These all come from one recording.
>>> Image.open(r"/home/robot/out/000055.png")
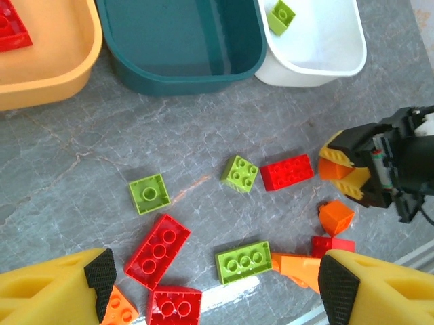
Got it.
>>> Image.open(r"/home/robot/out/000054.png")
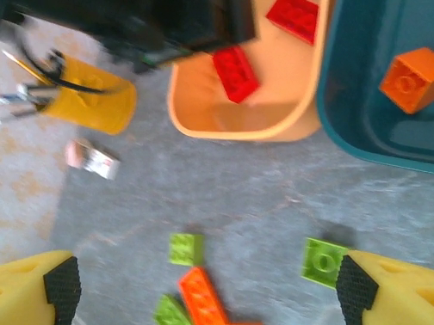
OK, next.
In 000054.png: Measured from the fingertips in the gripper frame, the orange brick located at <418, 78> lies 15.1 cm to the right, 0.8 cm up and 16.5 cm forward.
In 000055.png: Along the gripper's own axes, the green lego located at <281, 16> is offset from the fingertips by 8.7 cm to the right, 9.5 cm up and 35.2 cm forward.
